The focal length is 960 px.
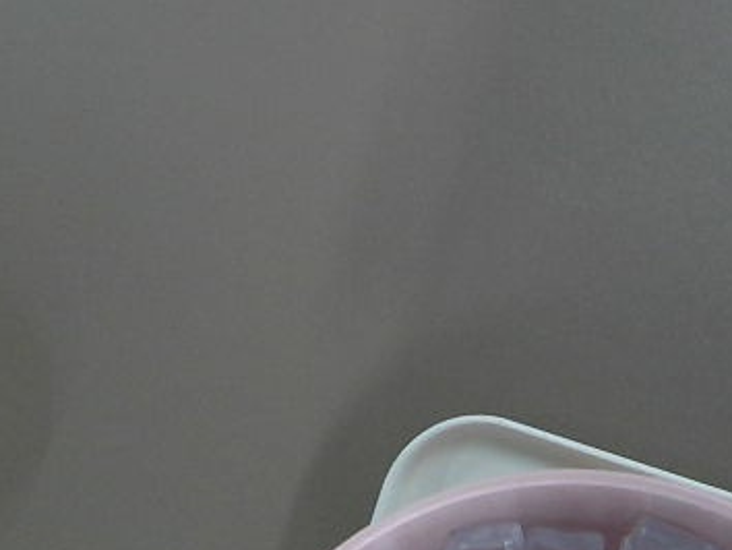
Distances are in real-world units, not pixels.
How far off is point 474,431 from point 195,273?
128mm

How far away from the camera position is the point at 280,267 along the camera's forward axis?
0.375 meters

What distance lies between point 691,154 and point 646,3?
0.208 ft

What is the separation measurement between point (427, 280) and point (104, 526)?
151 millimetres

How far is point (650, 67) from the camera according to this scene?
35.1cm

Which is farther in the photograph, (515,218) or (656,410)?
(515,218)

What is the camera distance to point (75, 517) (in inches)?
14.87

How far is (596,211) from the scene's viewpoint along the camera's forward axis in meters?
0.346

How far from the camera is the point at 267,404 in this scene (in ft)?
1.200

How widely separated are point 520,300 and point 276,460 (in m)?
0.107

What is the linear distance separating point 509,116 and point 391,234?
64 millimetres

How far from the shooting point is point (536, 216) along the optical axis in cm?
35.2

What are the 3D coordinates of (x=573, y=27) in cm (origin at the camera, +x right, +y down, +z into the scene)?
(8.0, -9.6, 36.2)

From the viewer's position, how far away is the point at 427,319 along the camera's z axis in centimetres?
35.5

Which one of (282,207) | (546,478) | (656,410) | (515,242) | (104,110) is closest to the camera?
(546,478)

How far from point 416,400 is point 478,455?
3.1 cm

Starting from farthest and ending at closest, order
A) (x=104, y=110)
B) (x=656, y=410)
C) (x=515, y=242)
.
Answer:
(x=104, y=110), (x=515, y=242), (x=656, y=410)

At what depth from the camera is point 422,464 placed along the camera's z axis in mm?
336

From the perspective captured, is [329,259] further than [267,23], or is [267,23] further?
[267,23]

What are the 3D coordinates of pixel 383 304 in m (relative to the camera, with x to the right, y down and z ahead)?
(0.007, 0.011, 0.361)

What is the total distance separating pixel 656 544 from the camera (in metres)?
0.262

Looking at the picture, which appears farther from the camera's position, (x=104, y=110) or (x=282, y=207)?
(x=104, y=110)

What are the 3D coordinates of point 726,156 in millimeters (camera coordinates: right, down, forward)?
(132, -44, 337)
